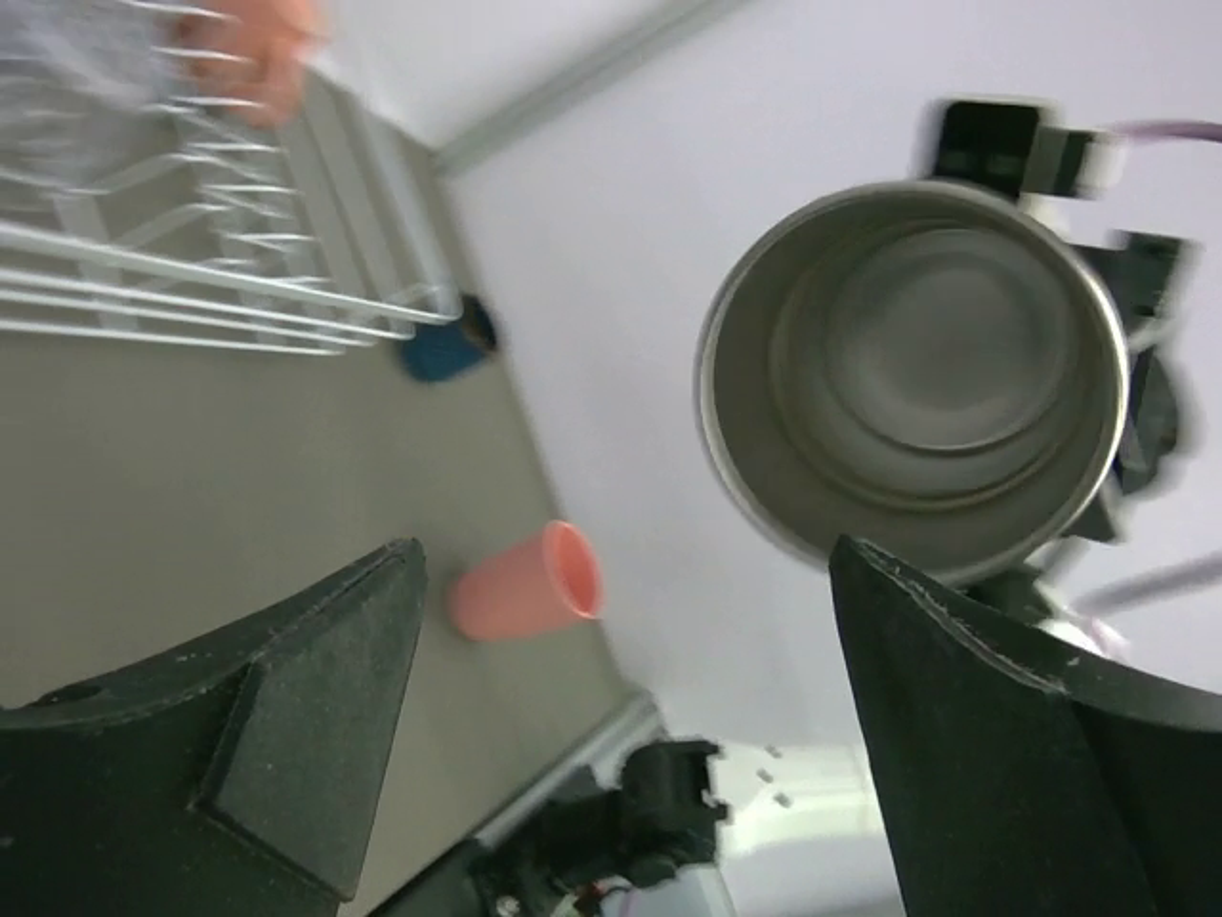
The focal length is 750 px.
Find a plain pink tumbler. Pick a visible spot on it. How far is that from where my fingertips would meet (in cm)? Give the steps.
Where the fingertips would meet: at (625, 556), depth ~ 14.9 cm
Plain pink tumbler: at (541, 587), depth ~ 55.3 cm
Ahead = object depth - fingertip depth = 55.3 - 14.9 = 40.4 cm
Right of the fingertips ~ -6.0 cm
Down from the fingertips ~ 7.5 cm
Straight-line distance = sqrt(ahead**2 + right**2 + down**2) = sqrt(40.4**2 + (-6.0)**2 + 7.5**2) = 41.5 cm
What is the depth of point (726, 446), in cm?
17.5
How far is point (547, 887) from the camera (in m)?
0.53
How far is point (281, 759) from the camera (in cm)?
9.0
